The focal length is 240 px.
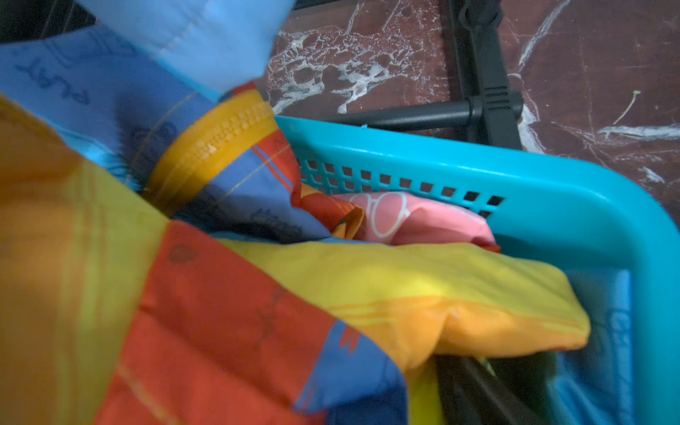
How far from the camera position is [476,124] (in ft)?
0.61

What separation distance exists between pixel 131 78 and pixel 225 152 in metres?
0.03

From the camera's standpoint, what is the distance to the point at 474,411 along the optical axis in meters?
0.07

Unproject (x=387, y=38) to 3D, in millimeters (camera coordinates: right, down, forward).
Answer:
(58, -173, 259)

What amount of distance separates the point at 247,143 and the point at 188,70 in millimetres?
25

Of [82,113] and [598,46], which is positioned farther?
[598,46]

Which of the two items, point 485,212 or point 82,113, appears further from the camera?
point 485,212

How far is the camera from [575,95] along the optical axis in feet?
0.67

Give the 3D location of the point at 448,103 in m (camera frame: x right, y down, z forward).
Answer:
(0.092, -0.079, 0.192)

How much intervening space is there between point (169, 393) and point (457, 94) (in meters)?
0.27

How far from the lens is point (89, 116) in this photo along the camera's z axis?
0.07m

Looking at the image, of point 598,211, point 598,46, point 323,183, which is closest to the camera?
point 598,211

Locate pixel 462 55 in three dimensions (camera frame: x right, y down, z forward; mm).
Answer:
(112, -126, 209)

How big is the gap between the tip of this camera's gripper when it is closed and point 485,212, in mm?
99

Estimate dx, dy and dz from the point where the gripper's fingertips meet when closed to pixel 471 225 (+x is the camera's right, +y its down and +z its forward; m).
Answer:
(0.069, -0.043, 0.026)

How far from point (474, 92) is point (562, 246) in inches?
5.14

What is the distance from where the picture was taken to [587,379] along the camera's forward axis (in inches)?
3.15

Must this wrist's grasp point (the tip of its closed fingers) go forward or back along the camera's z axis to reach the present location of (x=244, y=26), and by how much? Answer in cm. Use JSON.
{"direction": "back", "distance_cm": 3.5}

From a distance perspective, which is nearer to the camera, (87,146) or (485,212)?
(87,146)

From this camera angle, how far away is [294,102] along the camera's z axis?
0.865ft

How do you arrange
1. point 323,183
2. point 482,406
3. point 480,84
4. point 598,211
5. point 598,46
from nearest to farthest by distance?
point 482,406
point 598,211
point 323,183
point 480,84
point 598,46

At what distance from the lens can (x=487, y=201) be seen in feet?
0.39

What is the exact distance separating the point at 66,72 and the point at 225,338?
0.285 feet

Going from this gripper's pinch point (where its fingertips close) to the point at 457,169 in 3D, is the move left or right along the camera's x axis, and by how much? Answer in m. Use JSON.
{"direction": "right", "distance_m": 0.055}

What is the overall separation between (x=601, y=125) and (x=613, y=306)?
0.19 m

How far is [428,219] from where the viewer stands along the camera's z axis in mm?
121

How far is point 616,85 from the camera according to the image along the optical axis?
0.20 m
